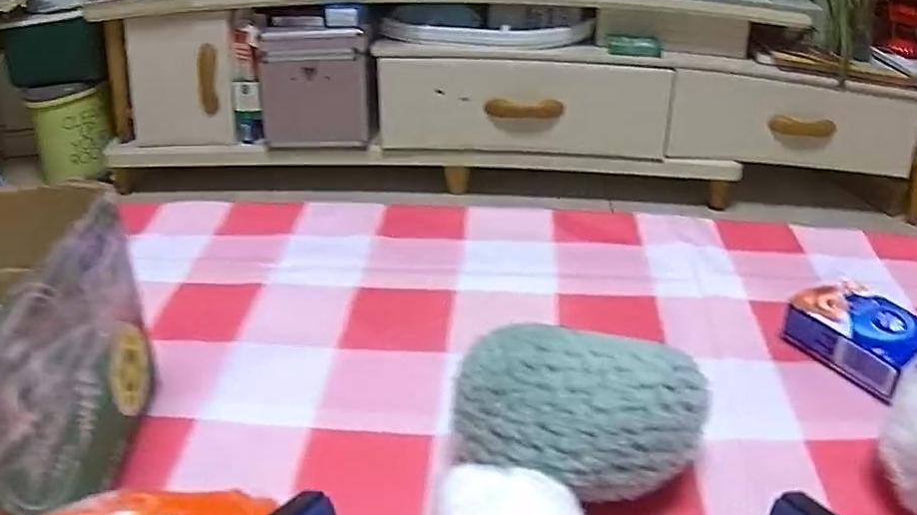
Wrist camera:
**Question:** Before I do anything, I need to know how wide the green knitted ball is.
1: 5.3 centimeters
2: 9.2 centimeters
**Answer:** 1: 5.3 centimeters

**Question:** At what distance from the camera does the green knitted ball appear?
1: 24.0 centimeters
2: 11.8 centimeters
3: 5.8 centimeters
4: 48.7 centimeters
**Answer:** 1: 24.0 centimeters

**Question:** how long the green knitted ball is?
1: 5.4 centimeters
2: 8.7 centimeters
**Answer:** 2: 8.7 centimeters

